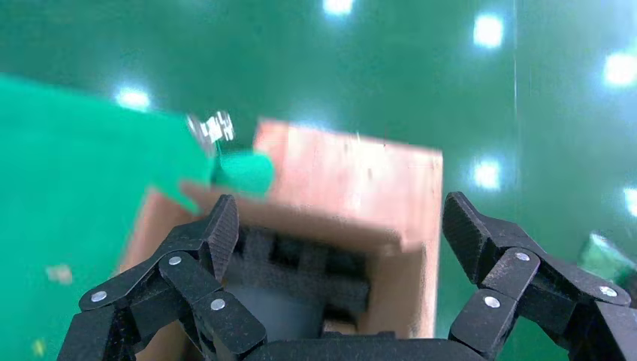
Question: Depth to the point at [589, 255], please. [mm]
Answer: About 556 millimeters.

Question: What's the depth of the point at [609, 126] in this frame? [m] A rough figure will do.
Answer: About 0.61 meters.

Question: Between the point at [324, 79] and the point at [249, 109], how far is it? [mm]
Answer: About 142 millimeters.

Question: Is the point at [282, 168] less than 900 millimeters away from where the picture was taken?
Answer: Yes.

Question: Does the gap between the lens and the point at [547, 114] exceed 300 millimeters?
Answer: Yes.

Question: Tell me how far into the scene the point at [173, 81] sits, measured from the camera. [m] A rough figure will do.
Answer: About 0.56 meters.

